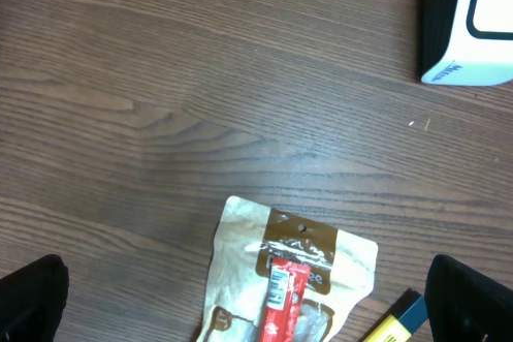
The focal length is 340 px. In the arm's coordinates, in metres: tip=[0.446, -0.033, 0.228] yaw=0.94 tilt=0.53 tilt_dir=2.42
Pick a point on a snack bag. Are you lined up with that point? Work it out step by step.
Snack bag: at (262, 234)
Where the gripper would land: (227, 208)
Offset right in the image ≈ 0.033 m
Offset up in the image ≈ -0.022 m
Image right, in the arm's axes = (cos(yaw), sin(yaw)) = (cos(0.94), sin(0.94)) = (0.590, 0.808)
Image up, in the arm's axes = (-sin(yaw), cos(yaw)) = (-0.808, 0.590)
Move = offset right · image right + offset up · image up = 0.033 · (0.590, 0.808) + (-0.022) · (-0.808, 0.590) = (0.037, 0.014) m
Goal = tip + move = (0.446, -0.033) + (0.037, 0.014) = (0.483, -0.019) m
Distance to move = √(0.037² + 0.014²) = 0.040 m
Lined up (within 0.02 m)? 0.040 ≥ 0.02, so no
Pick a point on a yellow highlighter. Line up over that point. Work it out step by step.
Yellow highlighter: at (397, 327)
Where the gripper would land: (227, 208)
Offset right in the image ≈ 0.161 m
Offset up in the image ≈ -0.107 m
Image right, in the arm's axes = (cos(yaw), sin(yaw)) = (cos(0.94), sin(0.94)) = (0.590, 0.808)
Image up, in the arm's axes = (-sin(yaw), cos(yaw)) = (-0.808, 0.590)
Move = offset right · image right + offset up · image up = 0.161 · (0.590, 0.808) + (-0.107) · (-0.808, 0.590) = (0.181, 0.067) m
Goal = tip + move = (0.446, -0.033) + (0.181, 0.067) = (0.627, 0.034) m
Distance to move = √(0.181² + 0.067²) = 0.193 m
Lined up before the move (within 0.02 m)? 0.193 ≥ 0.02, so no
